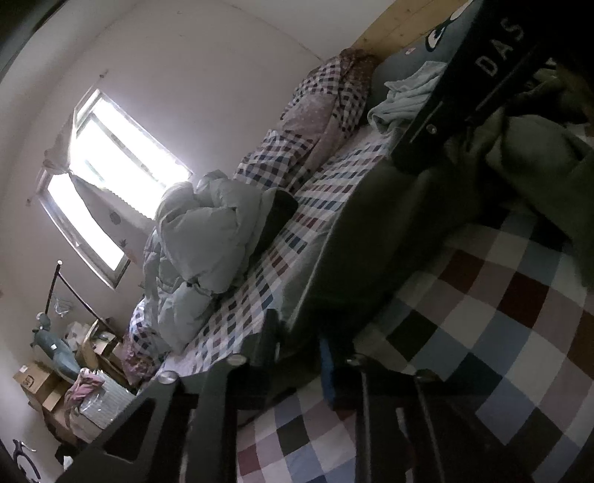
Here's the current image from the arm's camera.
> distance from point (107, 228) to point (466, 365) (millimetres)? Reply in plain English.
Straight-line distance, point (107, 228) to point (466, 365): 1586 mm.
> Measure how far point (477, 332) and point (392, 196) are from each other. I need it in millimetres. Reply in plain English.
A string stretched from point (477, 332) to point (392, 196) would measure 89 mm.
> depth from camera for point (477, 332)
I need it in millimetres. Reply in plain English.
From the viewpoint of this photo, point (477, 332) is 81 mm away.
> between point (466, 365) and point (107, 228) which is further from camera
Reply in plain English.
In terms of distance to the camera, between point (466, 365) and point (107, 228) the larger belongs to point (107, 228).
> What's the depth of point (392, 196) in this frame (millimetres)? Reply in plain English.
From the lens, point (392, 196) is about 120 mm away.
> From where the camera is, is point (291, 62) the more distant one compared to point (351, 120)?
yes
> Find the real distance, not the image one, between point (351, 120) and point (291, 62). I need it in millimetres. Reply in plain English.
The Euclidean distance from point (351, 120) to point (291, 62) measures 818 mm.
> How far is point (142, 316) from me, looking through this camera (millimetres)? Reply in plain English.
The distance between the lens and point (142, 316) is 794 mm.
